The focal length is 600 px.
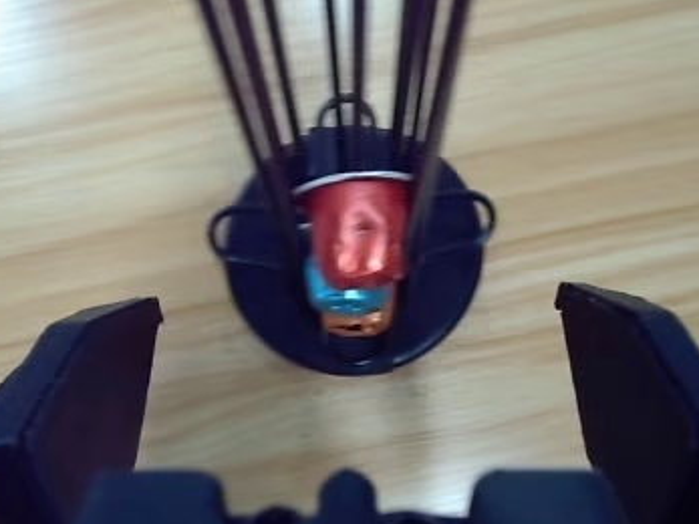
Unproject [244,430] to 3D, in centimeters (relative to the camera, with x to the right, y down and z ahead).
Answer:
(-4.3, 6.8, 23.7)

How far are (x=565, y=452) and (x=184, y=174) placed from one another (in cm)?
20.2

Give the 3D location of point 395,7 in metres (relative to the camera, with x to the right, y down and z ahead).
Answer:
(0.022, -0.121, 0.303)

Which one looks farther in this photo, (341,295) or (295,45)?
(295,45)

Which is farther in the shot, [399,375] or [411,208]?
[399,375]

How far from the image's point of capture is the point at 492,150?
0.28 meters

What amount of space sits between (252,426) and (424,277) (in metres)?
0.09

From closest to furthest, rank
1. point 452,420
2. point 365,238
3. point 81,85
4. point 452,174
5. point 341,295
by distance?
point 365,238 → point 341,295 → point 452,420 → point 452,174 → point 81,85

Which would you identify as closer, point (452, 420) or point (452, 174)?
point (452, 420)

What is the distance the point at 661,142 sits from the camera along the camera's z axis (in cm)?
27.8

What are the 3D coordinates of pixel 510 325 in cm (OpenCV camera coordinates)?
(6.8, 2.7, 25.1)

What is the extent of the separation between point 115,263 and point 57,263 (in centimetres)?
2.6

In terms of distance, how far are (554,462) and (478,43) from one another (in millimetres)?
194

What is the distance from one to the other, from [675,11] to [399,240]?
23.0 centimetres

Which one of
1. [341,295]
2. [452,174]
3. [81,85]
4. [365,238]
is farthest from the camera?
[81,85]

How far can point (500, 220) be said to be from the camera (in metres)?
0.27

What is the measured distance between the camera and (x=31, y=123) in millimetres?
285

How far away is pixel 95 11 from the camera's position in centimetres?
30.5

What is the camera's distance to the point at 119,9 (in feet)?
1.00

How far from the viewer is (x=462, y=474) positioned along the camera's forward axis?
0.23 metres

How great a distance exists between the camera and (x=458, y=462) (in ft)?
0.76

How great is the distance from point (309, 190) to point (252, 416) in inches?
4.53

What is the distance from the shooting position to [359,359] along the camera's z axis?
0.24 meters
